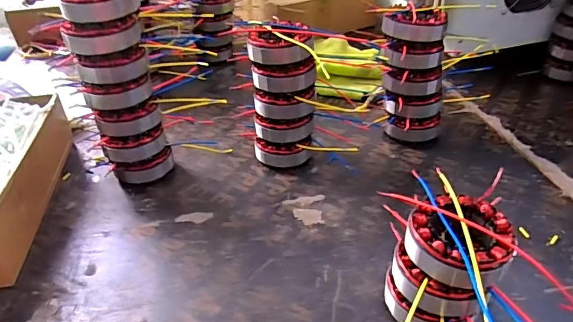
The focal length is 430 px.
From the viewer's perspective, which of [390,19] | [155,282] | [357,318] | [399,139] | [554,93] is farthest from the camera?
[554,93]

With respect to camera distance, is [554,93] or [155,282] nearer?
[155,282]

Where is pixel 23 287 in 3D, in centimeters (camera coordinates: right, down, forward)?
(-29.1, 14.0, 47.5)

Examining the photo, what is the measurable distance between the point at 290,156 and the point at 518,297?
33.4cm

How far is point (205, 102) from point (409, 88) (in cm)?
29.6

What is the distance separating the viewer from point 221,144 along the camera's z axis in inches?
27.17

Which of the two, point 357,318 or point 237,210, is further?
point 237,210

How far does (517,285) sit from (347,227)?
193mm

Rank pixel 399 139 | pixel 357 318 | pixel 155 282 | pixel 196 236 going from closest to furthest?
pixel 357 318
pixel 155 282
pixel 196 236
pixel 399 139

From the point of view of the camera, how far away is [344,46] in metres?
0.932

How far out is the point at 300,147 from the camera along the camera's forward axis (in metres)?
0.621

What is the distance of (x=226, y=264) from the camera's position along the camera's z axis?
0.490 meters

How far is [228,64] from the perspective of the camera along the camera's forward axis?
949 millimetres

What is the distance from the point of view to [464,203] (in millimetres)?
397

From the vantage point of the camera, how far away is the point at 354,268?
0.478 metres

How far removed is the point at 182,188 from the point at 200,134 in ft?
0.489

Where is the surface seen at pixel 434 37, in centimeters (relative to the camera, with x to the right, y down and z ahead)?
(20.4, -16.9, 59.2)

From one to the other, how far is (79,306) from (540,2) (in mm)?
890

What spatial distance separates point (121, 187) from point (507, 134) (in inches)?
23.18

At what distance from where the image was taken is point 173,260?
497 millimetres

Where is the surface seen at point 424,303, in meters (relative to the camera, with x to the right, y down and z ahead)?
(0.124, 0.128, 0.386)

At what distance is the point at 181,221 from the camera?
0.554 meters
